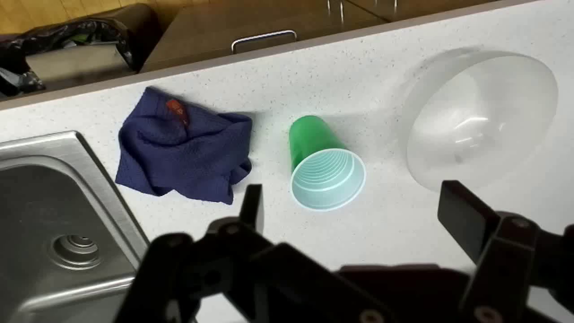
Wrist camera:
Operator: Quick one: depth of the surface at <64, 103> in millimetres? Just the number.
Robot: 401
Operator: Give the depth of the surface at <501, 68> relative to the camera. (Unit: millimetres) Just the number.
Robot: 423
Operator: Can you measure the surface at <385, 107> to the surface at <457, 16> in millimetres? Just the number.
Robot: 143
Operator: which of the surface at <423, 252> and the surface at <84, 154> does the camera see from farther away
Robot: surface at <423, 252>
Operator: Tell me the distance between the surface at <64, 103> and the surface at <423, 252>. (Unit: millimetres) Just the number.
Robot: 676
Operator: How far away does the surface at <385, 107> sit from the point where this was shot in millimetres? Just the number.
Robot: 477
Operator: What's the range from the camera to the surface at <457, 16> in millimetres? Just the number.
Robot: 422
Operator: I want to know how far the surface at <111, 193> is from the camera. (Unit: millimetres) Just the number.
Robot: 480
